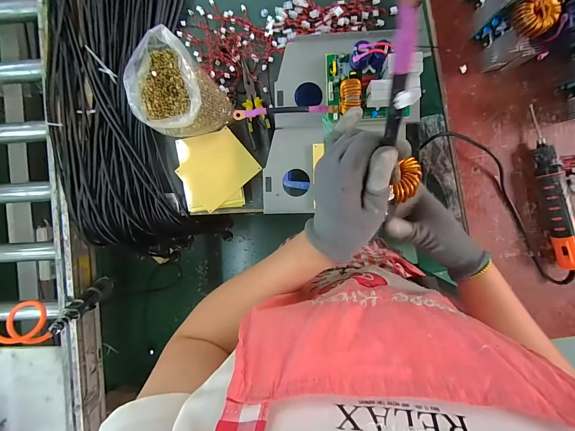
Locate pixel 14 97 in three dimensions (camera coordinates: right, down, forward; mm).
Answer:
(-850, -367, 887)

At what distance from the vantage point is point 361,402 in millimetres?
186

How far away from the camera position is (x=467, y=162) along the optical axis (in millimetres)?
555

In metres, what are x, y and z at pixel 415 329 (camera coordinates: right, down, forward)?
(0.098, 0.088, 0.219)

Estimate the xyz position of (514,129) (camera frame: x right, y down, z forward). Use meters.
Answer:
(0.441, -0.168, 0.551)

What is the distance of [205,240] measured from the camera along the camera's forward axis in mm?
1401

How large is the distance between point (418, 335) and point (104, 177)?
0.68 meters

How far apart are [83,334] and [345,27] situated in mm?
933

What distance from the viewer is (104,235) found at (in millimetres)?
688

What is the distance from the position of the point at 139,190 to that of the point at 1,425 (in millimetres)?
673

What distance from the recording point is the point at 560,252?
0.53 meters

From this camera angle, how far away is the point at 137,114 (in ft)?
1.70

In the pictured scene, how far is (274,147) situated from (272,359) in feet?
1.41

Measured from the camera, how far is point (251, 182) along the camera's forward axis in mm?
651

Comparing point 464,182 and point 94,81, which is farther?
point 94,81

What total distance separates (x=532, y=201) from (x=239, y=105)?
2.075 feet

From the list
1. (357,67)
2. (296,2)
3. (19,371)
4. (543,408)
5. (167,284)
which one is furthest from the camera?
(167,284)

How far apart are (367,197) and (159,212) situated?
54.9 centimetres

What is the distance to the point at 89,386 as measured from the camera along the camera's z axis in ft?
2.32

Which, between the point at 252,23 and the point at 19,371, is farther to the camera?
the point at 19,371

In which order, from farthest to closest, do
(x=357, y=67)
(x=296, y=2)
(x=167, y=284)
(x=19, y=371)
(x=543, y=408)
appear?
1. (x=167, y=284)
2. (x=19, y=371)
3. (x=296, y=2)
4. (x=357, y=67)
5. (x=543, y=408)

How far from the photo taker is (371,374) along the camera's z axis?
19.2cm

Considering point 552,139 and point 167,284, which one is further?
point 167,284
